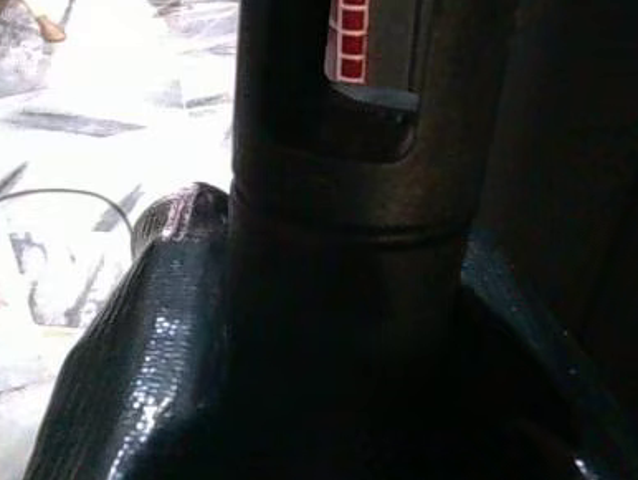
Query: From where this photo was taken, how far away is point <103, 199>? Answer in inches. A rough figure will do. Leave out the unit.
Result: 53
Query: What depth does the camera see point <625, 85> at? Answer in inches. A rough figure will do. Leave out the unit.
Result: 21
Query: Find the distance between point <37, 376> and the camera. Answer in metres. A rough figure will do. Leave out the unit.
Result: 1.03
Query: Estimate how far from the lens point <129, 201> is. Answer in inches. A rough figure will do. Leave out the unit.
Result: 53
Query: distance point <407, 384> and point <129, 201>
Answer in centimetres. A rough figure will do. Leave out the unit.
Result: 135
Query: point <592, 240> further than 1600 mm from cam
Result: No
